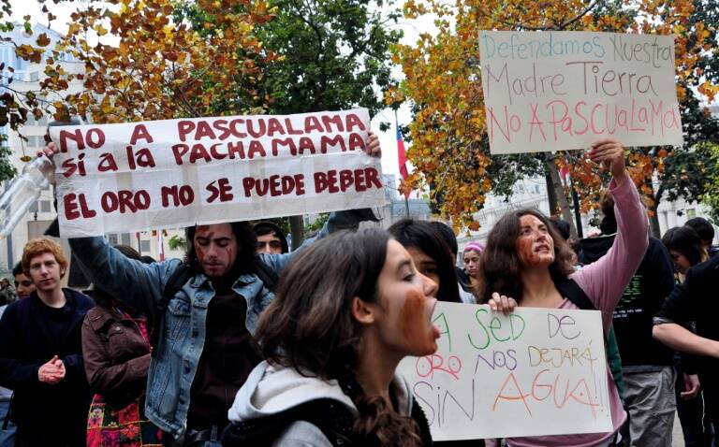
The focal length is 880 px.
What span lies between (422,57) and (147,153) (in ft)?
34.7

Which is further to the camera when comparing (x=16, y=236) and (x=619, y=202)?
(x=16, y=236)

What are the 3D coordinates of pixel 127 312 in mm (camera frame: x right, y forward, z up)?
(-1327, 5047, -512)

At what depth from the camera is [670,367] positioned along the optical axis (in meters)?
5.80

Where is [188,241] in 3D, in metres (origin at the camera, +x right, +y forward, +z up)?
(-0.80, 4.13, -0.09)

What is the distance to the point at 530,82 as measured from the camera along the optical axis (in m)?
4.54

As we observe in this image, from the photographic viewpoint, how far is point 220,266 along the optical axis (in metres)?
3.75

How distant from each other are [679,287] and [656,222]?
27334 mm

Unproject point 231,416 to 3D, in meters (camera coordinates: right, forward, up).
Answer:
(-0.29, 1.99, -0.44)

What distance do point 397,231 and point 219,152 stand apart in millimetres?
935

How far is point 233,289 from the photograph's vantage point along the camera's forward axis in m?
3.72

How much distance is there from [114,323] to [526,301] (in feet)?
7.51

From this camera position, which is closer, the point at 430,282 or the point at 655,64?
the point at 430,282

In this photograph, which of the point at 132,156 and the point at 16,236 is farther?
the point at 16,236

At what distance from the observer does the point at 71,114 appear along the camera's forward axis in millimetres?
7949

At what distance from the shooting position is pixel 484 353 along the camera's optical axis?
3740mm

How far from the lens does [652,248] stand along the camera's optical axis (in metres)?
5.87

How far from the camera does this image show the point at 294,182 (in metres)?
4.14

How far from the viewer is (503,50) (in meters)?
4.56

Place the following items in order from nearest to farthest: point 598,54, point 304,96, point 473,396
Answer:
1. point 473,396
2. point 598,54
3. point 304,96

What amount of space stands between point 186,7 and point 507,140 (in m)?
18.6

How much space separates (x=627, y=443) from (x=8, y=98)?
16.7 feet

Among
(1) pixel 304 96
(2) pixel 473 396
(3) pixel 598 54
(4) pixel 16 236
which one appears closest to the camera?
(2) pixel 473 396
